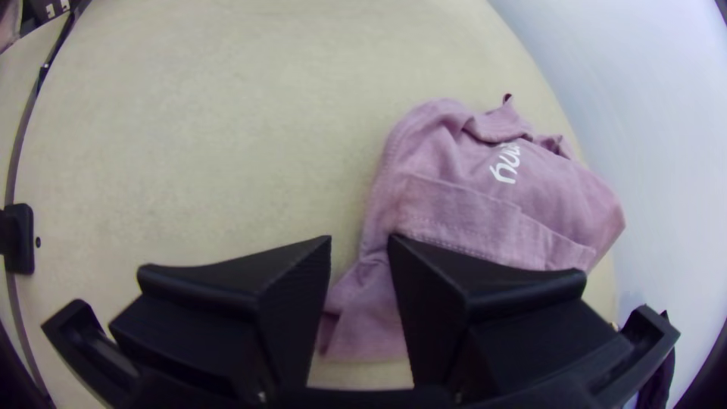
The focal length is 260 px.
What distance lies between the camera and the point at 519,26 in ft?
1.682

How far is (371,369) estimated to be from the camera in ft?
0.371

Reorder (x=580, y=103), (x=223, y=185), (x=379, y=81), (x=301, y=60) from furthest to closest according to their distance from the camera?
(x=580, y=103), (x=379, y=81), (x=301, y=60), (x=223, y=185)

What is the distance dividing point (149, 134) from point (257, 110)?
71mm

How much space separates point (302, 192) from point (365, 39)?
15.8cm

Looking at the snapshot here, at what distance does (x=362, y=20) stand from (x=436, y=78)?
3.73 inches

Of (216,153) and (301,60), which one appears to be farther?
(301,60)

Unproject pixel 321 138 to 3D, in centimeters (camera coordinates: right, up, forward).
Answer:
(-2.6, 2.2, 15.8)

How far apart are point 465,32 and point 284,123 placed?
32.1cm

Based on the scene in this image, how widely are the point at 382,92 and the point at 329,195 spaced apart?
0.315 ft

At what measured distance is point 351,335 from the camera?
107 mm

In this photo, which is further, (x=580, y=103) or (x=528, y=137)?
(x=580, y=103)

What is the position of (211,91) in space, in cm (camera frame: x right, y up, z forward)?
(-9.7, 5.2, 13.9)

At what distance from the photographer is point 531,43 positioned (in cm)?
50.0

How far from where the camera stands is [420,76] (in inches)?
8.88

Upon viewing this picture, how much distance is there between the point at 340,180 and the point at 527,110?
304mm

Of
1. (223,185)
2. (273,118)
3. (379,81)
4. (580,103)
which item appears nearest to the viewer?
(223,185)

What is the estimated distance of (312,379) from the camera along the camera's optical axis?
101mm

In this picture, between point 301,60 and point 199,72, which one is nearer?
point 199,72

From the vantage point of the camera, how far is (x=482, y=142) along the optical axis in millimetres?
163

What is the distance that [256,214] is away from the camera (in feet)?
0.409

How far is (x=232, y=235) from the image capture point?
0.115m

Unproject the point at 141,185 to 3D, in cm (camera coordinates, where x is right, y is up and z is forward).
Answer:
(-11.9, -0.6, 10.2)
